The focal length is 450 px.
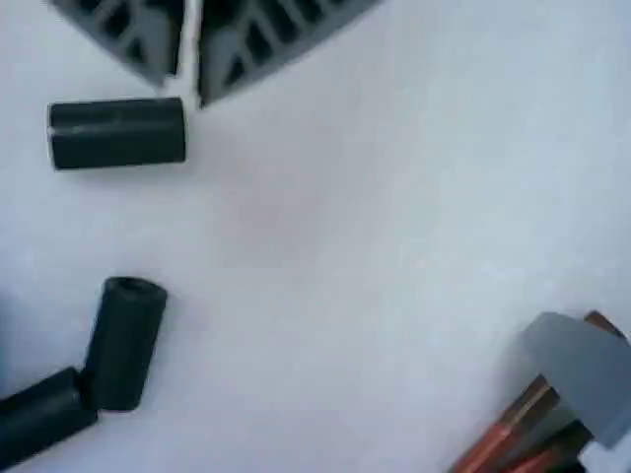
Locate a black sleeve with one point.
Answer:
[116, 133]

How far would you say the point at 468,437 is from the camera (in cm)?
24.7

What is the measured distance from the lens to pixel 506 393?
0.25 metres

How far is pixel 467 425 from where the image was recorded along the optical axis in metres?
0.24

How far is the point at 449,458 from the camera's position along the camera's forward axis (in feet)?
0.80
